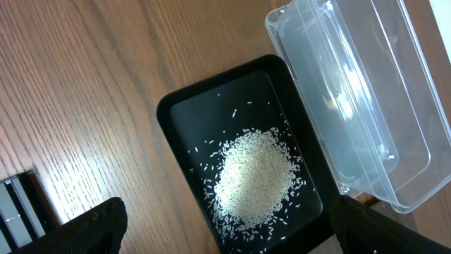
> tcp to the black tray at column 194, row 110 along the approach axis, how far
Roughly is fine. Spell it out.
two hundred nineteen millimetres
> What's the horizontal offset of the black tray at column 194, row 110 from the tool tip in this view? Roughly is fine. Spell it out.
forty-four millimetres left
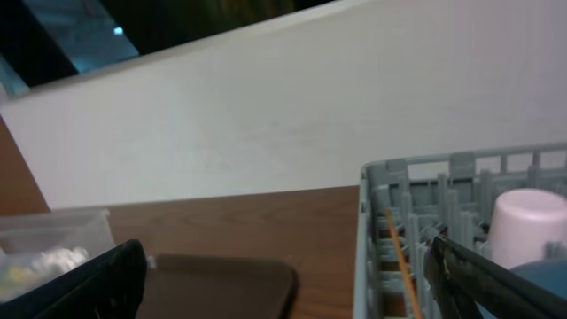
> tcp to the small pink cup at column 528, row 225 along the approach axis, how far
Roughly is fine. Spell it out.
one hundred forty millimetres
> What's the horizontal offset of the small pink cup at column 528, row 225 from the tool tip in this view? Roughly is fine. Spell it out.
two hundred twenty-five millimetres right
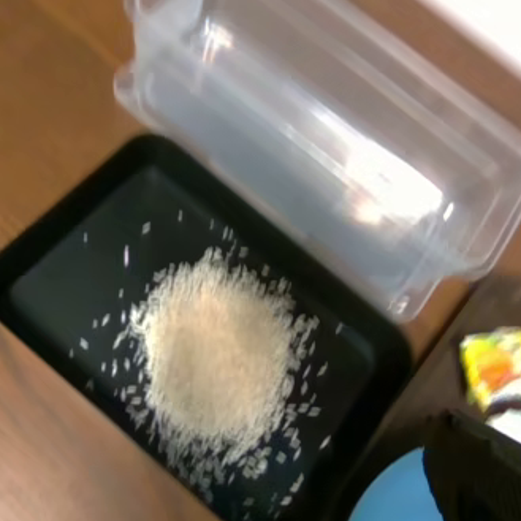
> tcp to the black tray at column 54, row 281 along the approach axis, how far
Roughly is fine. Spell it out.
two hundred fifty-eight millimetres
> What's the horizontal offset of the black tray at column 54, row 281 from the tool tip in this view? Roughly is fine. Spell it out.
one hundred two millimetres left
